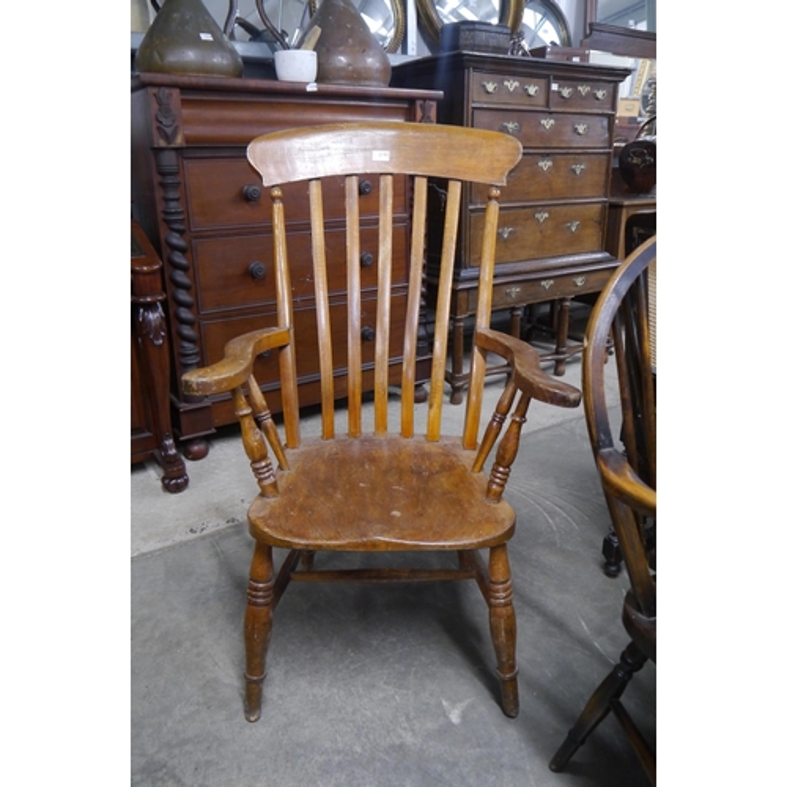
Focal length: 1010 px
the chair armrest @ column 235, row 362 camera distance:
200 cm
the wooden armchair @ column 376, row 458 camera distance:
227 cm
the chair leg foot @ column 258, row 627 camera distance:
209 cm
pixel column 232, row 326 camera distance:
320 cm
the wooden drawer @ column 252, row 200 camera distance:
312 cm
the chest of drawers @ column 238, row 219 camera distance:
311 cm
